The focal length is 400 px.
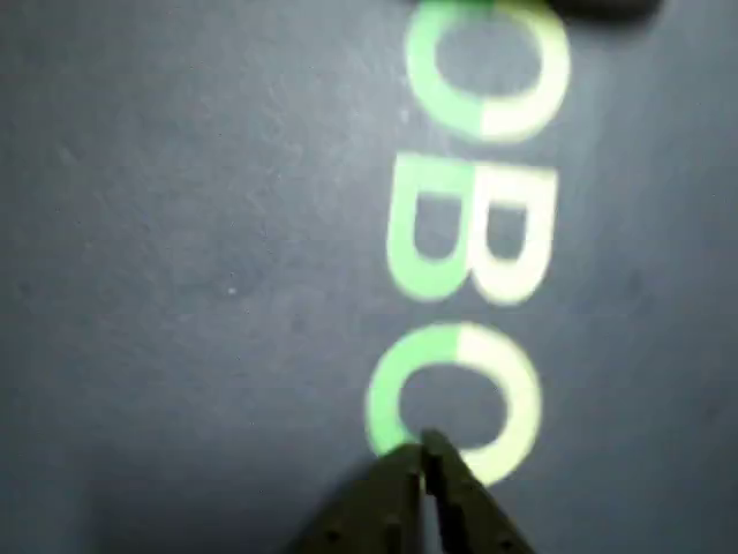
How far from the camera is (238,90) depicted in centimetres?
8.8

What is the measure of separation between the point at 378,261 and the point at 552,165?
0.159 feet

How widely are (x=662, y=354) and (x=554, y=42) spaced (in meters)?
0.081

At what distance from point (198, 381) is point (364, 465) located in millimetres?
41

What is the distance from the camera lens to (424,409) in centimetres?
9.2

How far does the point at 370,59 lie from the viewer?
9.2 cm

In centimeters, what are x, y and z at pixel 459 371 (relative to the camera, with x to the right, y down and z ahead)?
(2.2, 2.1, 9.3)

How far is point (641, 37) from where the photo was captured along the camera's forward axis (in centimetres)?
10.0

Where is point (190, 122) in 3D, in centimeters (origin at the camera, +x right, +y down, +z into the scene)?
(-3.8, -3.5, 8.7)

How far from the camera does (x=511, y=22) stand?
0.096 m

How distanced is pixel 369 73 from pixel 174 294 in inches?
2.59

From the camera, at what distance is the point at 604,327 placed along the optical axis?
98 mm

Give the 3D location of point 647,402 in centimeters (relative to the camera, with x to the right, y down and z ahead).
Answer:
(6.9, 2.9, 9.8)

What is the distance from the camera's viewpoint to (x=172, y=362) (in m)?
0.086

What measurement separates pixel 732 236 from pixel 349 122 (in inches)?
3.99

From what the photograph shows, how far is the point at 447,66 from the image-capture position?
0.309ft

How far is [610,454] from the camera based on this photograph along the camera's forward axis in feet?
0.318

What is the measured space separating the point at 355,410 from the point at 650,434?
7.3cm
